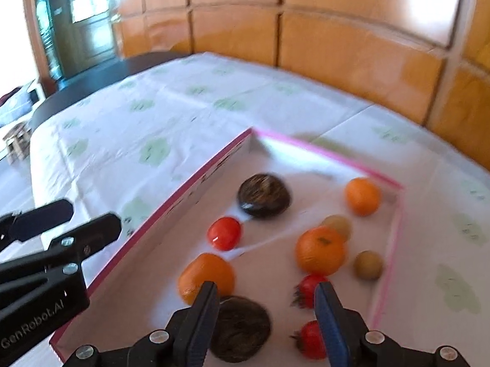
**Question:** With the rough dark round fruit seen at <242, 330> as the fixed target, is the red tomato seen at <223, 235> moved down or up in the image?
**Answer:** down

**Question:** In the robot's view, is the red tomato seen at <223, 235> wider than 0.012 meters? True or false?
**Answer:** true

